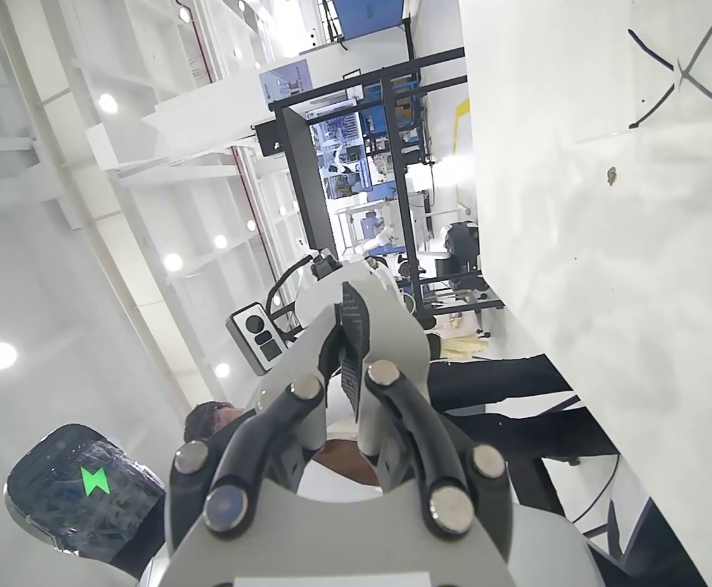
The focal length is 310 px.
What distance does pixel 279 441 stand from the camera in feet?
0.240

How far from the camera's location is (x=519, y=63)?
1.123 ft

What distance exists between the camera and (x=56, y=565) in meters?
1.707

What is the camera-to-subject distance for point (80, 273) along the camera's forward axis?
2.293 m

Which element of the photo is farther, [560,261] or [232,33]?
[232,33]

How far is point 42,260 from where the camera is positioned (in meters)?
2.038

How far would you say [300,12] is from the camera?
3.902m

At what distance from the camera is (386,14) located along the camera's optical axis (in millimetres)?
3260

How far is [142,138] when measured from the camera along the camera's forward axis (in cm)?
245.4

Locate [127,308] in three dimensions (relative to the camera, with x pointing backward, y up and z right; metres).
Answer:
(-2.615, -0.141, -2.036)

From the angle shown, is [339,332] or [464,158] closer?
[339,332]

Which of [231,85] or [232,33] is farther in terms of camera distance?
[232,33]

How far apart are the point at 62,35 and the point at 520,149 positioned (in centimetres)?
334.9

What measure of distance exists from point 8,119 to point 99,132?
0.656 m

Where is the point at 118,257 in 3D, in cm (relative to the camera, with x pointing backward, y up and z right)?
(-251.4, 29.7, -204.7)

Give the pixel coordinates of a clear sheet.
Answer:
(599, 124)

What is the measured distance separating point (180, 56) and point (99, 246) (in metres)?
2.444

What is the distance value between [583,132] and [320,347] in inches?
12.21
